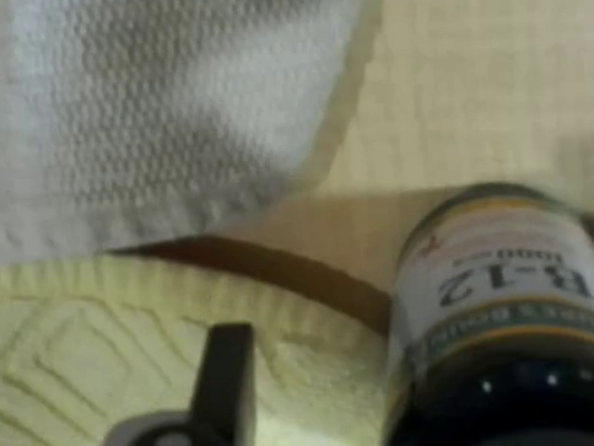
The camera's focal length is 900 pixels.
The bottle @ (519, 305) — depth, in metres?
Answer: 0.157 metres
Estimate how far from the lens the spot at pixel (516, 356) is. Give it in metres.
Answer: 0.144 metres
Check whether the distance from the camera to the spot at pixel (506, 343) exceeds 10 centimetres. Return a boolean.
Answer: true
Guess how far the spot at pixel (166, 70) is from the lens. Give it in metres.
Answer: 0.194 metres
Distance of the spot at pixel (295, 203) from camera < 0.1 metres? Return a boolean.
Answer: false
